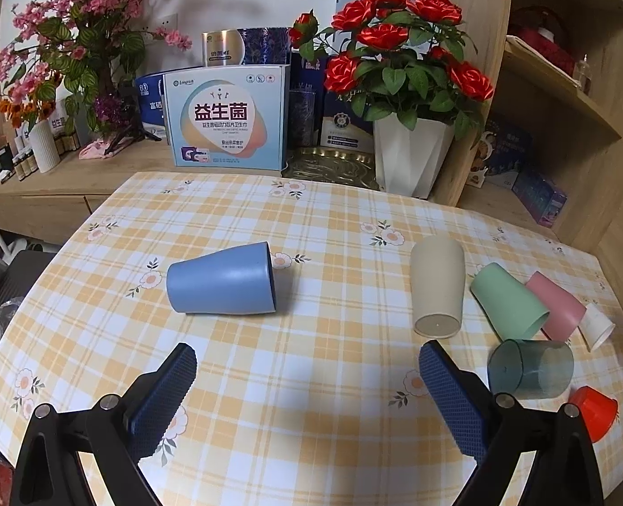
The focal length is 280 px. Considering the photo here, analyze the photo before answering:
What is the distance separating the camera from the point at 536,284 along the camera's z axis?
0.296 metres

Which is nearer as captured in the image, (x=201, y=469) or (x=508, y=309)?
(x=201, y=469)

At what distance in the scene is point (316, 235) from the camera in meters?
0.397

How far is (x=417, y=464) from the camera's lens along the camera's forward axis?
0.178m

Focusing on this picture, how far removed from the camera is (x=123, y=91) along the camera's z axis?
0.617 metres

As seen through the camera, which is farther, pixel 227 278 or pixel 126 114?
pixel 126 114

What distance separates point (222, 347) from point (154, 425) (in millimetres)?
196

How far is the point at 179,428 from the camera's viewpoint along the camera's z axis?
186 millimetres

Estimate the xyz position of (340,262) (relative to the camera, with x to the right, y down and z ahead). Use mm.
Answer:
(38, 12, 360)

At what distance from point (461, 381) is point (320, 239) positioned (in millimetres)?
322

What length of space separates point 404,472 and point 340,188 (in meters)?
0.454

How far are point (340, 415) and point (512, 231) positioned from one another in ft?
1.724

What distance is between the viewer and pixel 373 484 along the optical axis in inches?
6.52

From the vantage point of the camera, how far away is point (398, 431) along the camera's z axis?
0.204 m

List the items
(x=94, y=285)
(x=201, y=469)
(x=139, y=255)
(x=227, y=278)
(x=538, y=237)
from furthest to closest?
(x=538, y=237), (x=139, y=255), (x=94, y=285), (x=227, y=278), (x=201, y=469)

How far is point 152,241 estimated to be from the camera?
358mm

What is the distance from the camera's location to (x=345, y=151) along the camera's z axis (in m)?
0.716

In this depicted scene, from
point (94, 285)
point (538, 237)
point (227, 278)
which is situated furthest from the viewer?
point (538, 237)

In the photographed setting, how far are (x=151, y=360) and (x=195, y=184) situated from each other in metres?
0.352

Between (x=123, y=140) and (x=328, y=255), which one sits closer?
(x=328, y=255)

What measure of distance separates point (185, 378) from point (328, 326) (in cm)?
20.6

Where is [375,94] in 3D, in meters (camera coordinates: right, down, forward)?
(0.107, -0.264, 0.397)

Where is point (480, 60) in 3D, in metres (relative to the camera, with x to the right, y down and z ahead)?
(0.301, -0.346, 0.333)
